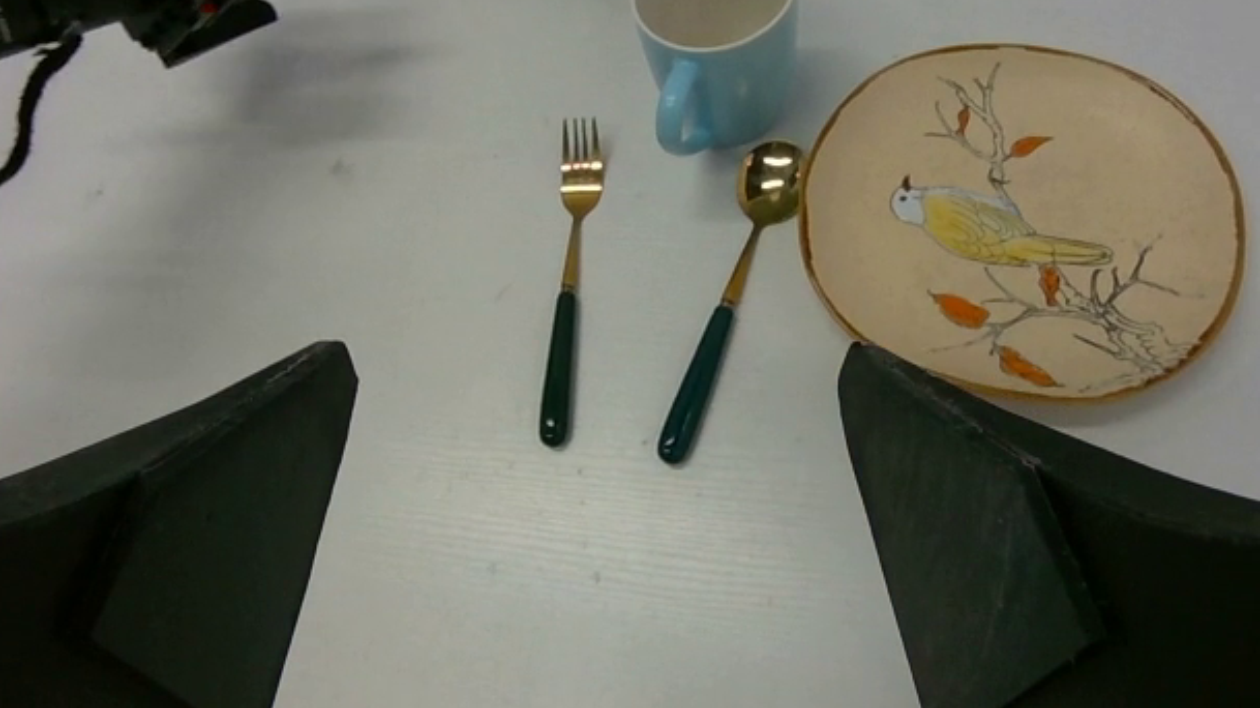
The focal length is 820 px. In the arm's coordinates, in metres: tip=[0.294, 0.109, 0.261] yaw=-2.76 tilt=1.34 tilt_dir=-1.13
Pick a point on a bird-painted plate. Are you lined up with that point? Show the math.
Bird-painted plate: at (1023, 218)
Where the gripper would land if lowered vertically: (728, 545)
Gap right in the picture ~ 0.157 m
Gap up in the picture ~ 0.146 m
Picture right, in the arm's axes = (cos(yaw), sin(yaw)) = (cos(-2.76), sin(-2.76)) = (-0.928, -0.372)
Picture up, in the arm's axes = (-sin(yaw), cos(yaw)) = (0.372, -0.928)
Move = gap right * picture right + gap up * picture up = 0.157 * (-0.928, -0.372) + 0.146 * (0.372, -0.928) = (-0.091, -0.194) m
Target = tip + move = (0.294, 0.109) + (-0.091, -0.194) = (0.203, -0.085) m
Length of the move = sqrt((-0.091)**2 + (-0.194)**2) = 0.214 m
Lined up (within 0.02 m)? 0.214 >= 0.02, so no
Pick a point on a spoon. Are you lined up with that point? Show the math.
Spoon: at (725, 307)
Where the gripper would land if lowered vertically: (728, 545)
Gap right in the picture ~ 0.008 m
Gap up in the picture ~ 0.115 m
Picture right, in the arm's axes = (cos(yaw), sin(yaw)) = (cos(-2.76), sin(-2.76)) = (-0.928, -0.372)
Picture up, in the arm's axes = (-sin(yaw), cos(yaw)) = (0.372, -0.928)
Move = gap right * picture right + gap up * picture up = 0.008 * (-0.928, -0.372) + 0.115 * (0.372, -0.928) = (0.035, -0.110) m
Target = tip + move = (0.294, 0.109) + (0.035, -0.110) = (0.329, -0.001) m
Length of the move = sqrt(0.035**2 + (-0.110)**2) = 0.115 m
Lined up (within 0.02 m)? 0.115 >= 0.02, so no
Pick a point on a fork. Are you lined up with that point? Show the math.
Fork: at (570, 274)
Where the gripper would land if lowered vertically: (728, 545)
Gap right in the picture ~ -0.076 m
Gap up in the picture ~ 0.145 m
Picture right, in the arm's axes = (cos(yaw), sin(yaw)) = (cos(-2.76), sin(-2.76)) = (-0.928, -0.372)
Picture up, in the arm's axes = (-sin(yaw), cos(yaw)) = (0.372, -0.928)
Move = gap right * picture right + gap up * picture up = -0.076 * (-0.928, -0.372) + 0.145 * (0.372, -0.928) = (0.124, -0.106) m
Target = tip + move = (0.294, 0.109) + (0.124, -0.106) = (0.418, 0.003) m
Length of the move = sqrt(0.124**2 + (-0.106)**2) = 0.163 m
Lined up (within 0.02 m)? 0.163 >= 0.02, so no
